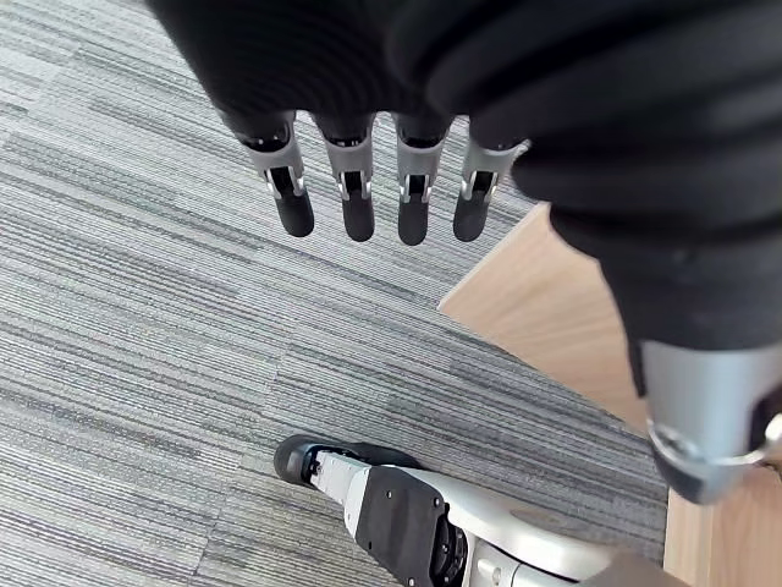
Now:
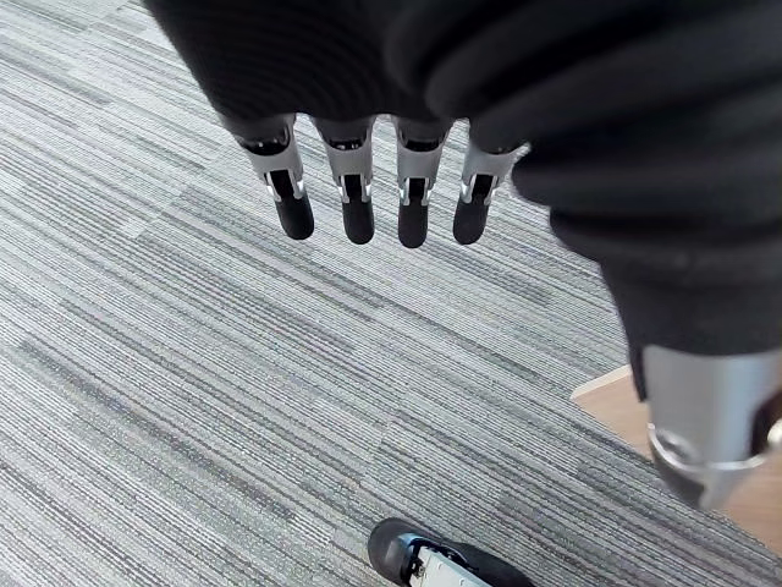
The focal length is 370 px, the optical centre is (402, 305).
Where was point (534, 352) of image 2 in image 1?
[410, 274]
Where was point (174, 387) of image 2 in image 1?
[43, 357]
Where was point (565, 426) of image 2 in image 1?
[438, 333]
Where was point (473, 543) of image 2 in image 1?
[367, 440]
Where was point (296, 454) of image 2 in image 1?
[192, 399]
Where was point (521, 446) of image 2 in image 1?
[403, 356]
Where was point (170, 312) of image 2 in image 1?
[20, 280]
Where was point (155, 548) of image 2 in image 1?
[61, 508]
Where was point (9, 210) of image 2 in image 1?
out of view
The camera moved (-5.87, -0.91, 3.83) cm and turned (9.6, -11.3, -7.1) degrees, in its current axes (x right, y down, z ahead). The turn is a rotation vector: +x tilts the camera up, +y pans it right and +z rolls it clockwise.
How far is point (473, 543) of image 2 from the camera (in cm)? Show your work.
Same point in image 1: (367, 440)
Lens distortion: small
Corrected for the turn = (367, 440) rotated by (-9.6, 11.3, 7.1) degrees = (419, 514)
Shift in x = 419 − 473 = -54 px
Pixels from centre = 419 − 402 = 17 px
Depth = (focal length × move right − pixels from centre × move ahead) ÷ shift = (370 × (-5.87) − 17 × 3.83) ÷ (-54) = (-2171.9 − 65.11) ÷ (-54) = -2237.01 ÷ (-54) = 41.4 cm
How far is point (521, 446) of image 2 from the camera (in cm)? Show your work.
Same point in image 1: (403, 356)
Lens distortion: small
Corrected for the turn = (403, 356) rotated by (-9.6, 11.3, 7.1) degrees = (468, 427)
Shift in x = 468 − 521 = -53 px
Pixels from centre = 468 − 402 = 66 px
Depth = (focal length × move right − pixels from centre × move ahead) ÷ shift = (370 × (-5.87) − 66 × 3.83) ÷ (-53) = (-2171.9 − 252.78) ÷ (-53) = -2424.68 ÷ (-53) = 45.7 cm
